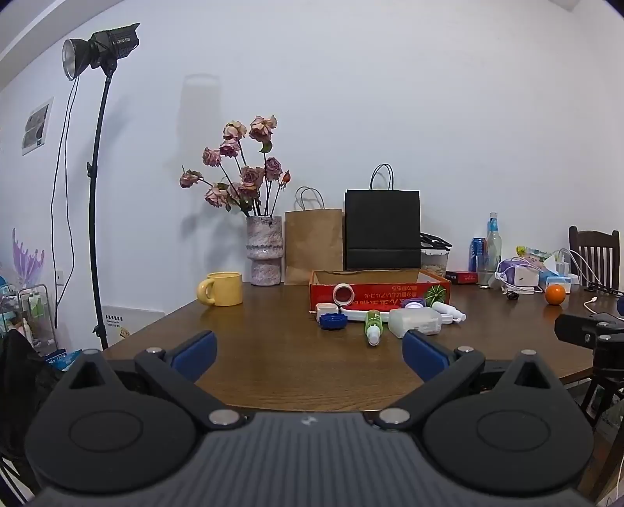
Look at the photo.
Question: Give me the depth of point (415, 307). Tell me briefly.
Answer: About 56.6 centimetres.

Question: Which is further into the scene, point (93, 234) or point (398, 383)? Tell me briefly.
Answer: Point (93, 234), by depth.

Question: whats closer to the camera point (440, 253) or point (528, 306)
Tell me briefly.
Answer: Point (528, 306), it seems.

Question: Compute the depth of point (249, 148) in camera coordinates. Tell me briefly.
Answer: It's 107.2 centimetres away.

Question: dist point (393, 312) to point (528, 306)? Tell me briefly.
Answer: Around 43.5 centimetres, point to point.

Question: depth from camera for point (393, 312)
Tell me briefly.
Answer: The depth is 52.2 centimetres.

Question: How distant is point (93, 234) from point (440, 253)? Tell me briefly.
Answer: Straight line: 121.7 centimetres.

